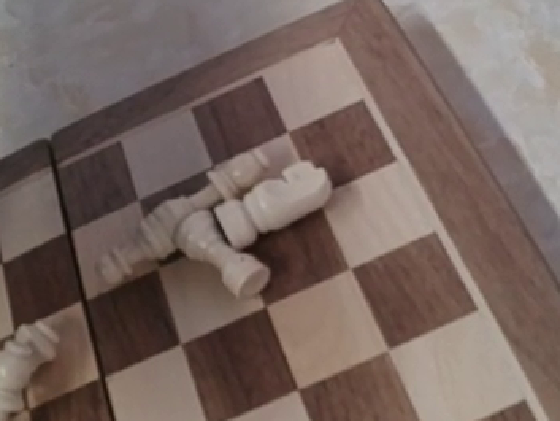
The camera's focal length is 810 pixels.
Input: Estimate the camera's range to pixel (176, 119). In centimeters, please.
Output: 30.8 centimeters
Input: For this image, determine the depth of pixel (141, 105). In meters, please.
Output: 0.317 meters
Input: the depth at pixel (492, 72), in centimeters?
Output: 31.2 centimeters
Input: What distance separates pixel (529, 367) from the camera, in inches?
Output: 8.9 inches
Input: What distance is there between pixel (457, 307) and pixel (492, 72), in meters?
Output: 0.114 meters
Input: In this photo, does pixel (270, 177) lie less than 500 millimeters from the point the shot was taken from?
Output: yep
